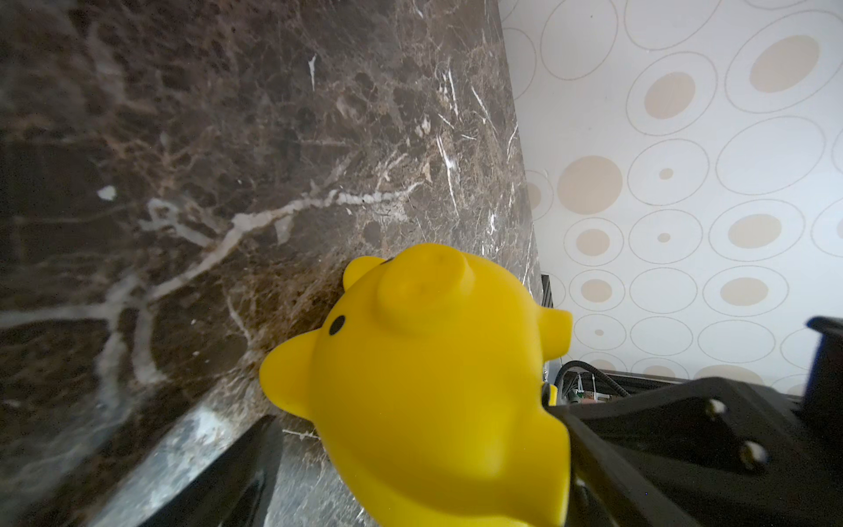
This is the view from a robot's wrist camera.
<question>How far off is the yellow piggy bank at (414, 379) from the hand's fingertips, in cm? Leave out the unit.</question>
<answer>2.3</answer>
